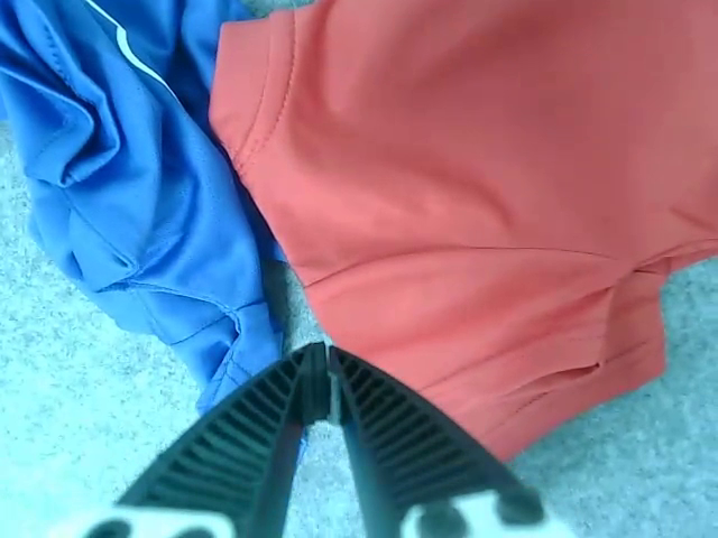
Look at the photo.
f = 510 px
- Would you say the red shirt at <471, 202> sits under 400 mm away from the camera? (yes/no)
= Yes.
- Let me know the depth of the surface at <18, 202>. Report lengths in mm. Leave out the unit.
= 231
- Which of the surface at <442, 476> and the crumpled blue shirt at <136, 191> is the camera farther from?
= crumpled blue shirt at <136, 191>
- How far from the camera would you say the surface at <485, 385> is, in mm? Leave out the unit.
= 221
- Where along the depth axis is the surface at <186, 425>, counting from the camera, in mm? Leave out the unit.
= 254
- How far apart, point to point, are the crumpled blue shirt at <136, 191> and the red shirt at <471, 202>, in mm? Leave out the unit.
= 124
